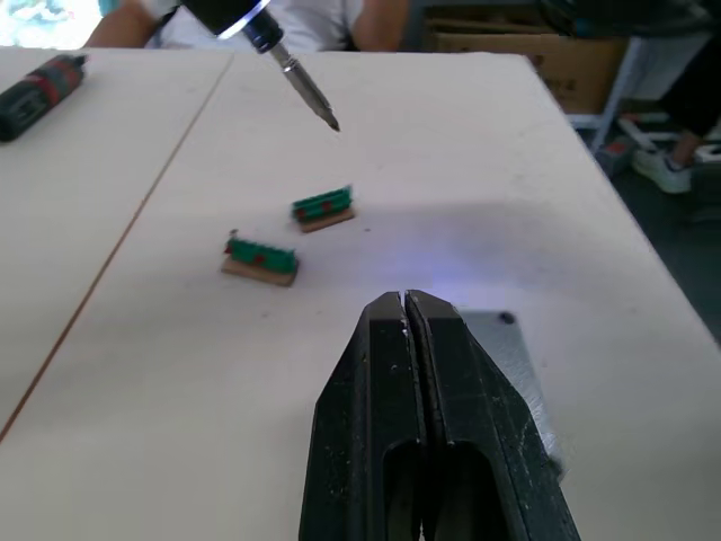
What is the distance between the camera and the spot at pixel column 100, row 41? Answer: about 82.0 centimetres
The box at column 512, row 351 closer than 30 centimetres to the lens? Write 1 for yes and 0 for no. Answer: 1
which one closer to camera, the spot at pixel column 386, row 324 or the black-and-red screwdriver at column 39, row 95? Answer: the spot at pixel column 386, row 324
Estimate the distance between the camera and the spot at pixel column 325, row 277. Answer: about 29.5 centimetres
How far back from the lens is the spot at pixel column 522, row 253? Answer: about 31.7 centimetres
Determine whether the spot at pixel column 390, row 299 is positioned at a distance of less than 20 centimetres from the camera. Write 1 for yes and 0 for no. Answer: 1
From the camera, how far is the spot at pixel column 384, row 162? Answer: about 40.0 centimetres
